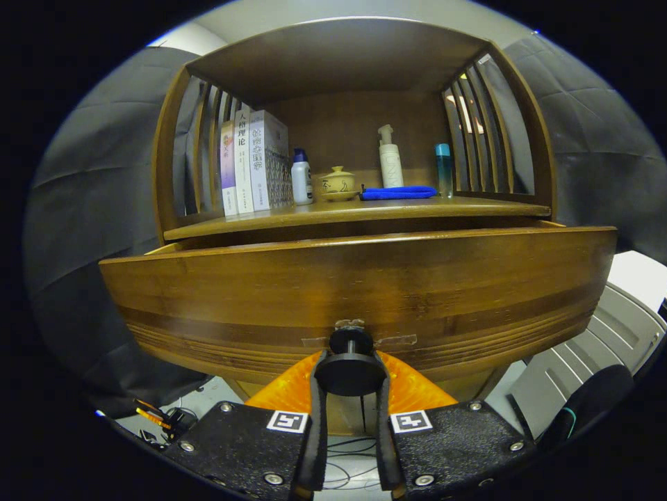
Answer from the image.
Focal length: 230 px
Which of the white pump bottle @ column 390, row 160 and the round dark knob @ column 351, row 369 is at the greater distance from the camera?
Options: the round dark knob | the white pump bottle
the white pump bottle
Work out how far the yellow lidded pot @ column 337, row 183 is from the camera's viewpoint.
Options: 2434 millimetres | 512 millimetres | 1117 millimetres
512 millimetres
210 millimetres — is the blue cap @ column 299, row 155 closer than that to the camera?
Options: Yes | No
No
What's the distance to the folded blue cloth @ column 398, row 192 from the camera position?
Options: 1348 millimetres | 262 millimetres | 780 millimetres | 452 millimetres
452 millimetres
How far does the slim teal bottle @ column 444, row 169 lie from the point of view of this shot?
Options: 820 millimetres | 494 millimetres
494 millimetres
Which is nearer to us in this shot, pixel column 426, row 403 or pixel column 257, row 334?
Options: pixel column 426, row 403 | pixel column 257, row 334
pixel column 426, row 403
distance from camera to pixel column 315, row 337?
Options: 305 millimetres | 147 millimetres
147 millimetres
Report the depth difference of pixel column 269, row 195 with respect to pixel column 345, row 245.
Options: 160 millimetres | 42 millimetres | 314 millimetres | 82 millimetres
314 millimetres
